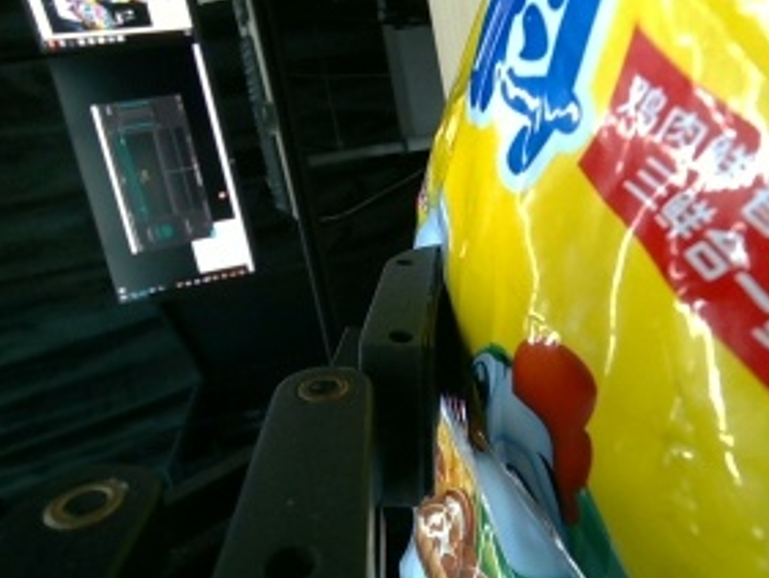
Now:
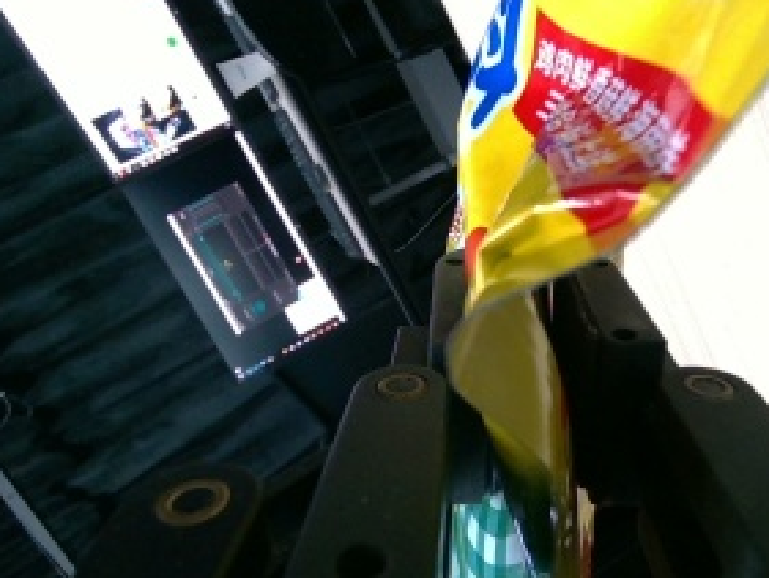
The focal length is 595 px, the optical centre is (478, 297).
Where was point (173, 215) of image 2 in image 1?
[99, 107]
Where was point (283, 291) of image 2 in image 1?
[196, 223]
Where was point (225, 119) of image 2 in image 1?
[186, 26]
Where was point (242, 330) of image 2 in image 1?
[139, 249]
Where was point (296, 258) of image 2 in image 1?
[221, 193]
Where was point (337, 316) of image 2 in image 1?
[246, 265]
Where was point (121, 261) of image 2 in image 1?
[29, 140]
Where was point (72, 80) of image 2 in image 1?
out of view
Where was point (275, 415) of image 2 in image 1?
[152, 349]
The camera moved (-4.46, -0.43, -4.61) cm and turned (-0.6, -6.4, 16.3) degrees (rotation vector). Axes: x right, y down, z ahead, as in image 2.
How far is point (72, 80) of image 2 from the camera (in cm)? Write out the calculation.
In image 1: out of view, so can't triangulate
Depth ~ 144.6 cm
